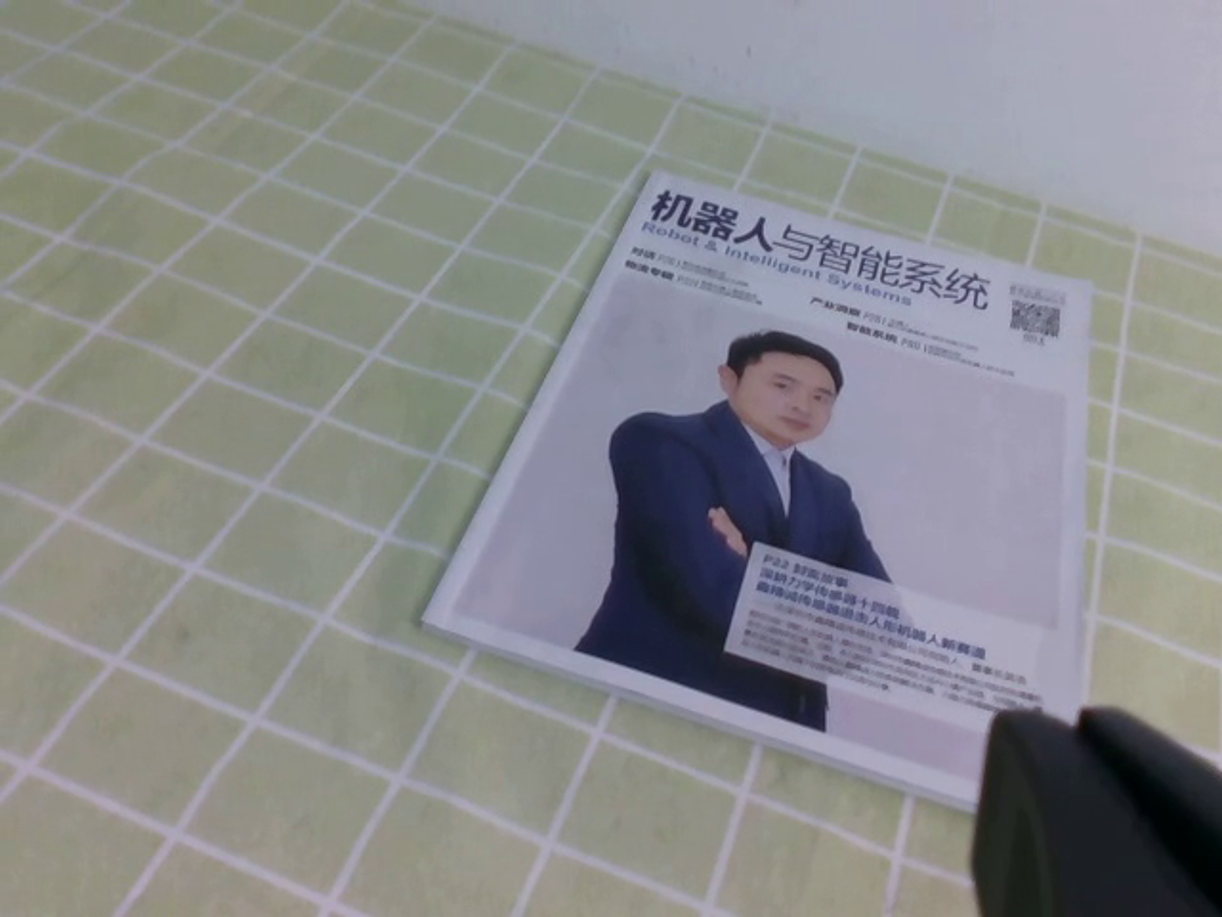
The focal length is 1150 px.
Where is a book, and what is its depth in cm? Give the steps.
Pixel: (783, 511)
Opposite edges: (541, 387), (1084, 564)
Apparent span = sqrt((1084 - 541)^2 + (564 - 387)^2) = 571 px
Real span: about 21.3 cm
Distance from the camera = focal length * real span / apparent span = 1150 * 21.3 / 571 = 42.9 cm
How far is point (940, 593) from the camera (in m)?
0.410
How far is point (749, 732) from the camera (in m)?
0.365
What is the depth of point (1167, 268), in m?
0.552
